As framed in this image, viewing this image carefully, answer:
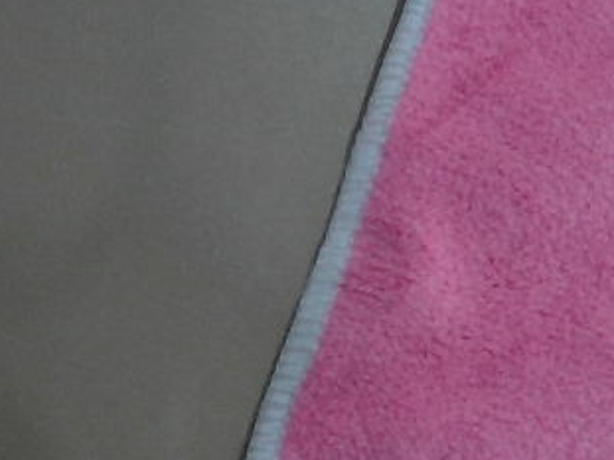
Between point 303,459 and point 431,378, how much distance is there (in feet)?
0.111

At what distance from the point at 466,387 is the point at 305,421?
3.8 cm

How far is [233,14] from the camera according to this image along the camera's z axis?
189 millimetres

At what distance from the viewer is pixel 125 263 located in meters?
0.177

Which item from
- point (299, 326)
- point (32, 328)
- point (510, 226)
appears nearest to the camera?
point (32, 328)

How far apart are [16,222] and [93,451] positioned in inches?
1.80

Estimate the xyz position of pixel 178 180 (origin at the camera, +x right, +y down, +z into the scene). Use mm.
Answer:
(-26, -10, 183)

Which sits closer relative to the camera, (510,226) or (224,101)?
(224,101)

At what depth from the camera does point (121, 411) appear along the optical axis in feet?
0.575

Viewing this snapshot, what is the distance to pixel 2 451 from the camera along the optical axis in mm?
166

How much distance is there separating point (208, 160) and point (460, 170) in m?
0.058

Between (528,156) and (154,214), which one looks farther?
(528,156)

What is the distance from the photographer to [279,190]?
0.192 metres

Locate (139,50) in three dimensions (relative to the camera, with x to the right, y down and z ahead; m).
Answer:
(-0.033, -0.036, 0.181)

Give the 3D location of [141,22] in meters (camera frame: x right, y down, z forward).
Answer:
(-0.033, -0.041, 0.181)

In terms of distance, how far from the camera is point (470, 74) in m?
0.211

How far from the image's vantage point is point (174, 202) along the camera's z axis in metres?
0.182

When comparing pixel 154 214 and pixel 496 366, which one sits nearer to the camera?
pixel 154 214

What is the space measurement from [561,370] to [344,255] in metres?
0.059

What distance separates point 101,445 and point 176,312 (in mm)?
29

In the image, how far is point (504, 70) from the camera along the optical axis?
21.4 cm

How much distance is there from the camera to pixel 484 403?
203mm

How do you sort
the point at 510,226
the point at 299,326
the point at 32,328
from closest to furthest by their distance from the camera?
the point at 32,328, the point at 299,326, the point at 510,226
